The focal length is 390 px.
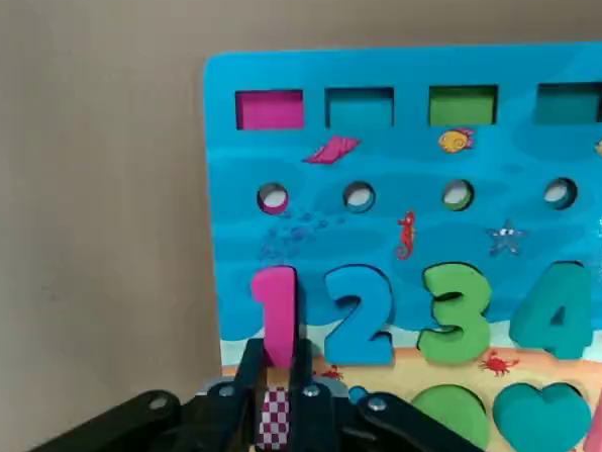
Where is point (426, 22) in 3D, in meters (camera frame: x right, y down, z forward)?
(0.044, -0.072, 0.139)

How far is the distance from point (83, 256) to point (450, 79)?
15.5cm

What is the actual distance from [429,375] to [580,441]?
70 mm

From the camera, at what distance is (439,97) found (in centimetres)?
13.8

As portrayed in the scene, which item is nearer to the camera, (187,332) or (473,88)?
(473,88)

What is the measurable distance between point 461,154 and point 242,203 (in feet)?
0.263

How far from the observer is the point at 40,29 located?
143 mm

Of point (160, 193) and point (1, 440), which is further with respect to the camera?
point (1, 440)

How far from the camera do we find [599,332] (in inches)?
5.90

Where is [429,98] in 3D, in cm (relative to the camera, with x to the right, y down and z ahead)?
(4.5, -4.5, 13.8)

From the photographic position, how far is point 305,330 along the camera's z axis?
152mm

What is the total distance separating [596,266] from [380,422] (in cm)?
11.0

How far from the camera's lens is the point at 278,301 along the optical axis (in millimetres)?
143

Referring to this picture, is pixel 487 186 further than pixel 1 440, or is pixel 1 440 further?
pixel 1 440

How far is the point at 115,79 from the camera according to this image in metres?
0.145

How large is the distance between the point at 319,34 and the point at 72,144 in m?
0.102

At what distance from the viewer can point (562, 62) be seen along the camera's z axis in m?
0.133

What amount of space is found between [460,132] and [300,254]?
0.234ft

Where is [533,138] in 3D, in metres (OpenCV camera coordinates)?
(0.082, -0.031, 0.138)

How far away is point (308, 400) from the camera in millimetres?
103

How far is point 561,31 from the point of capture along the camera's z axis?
0.454ft
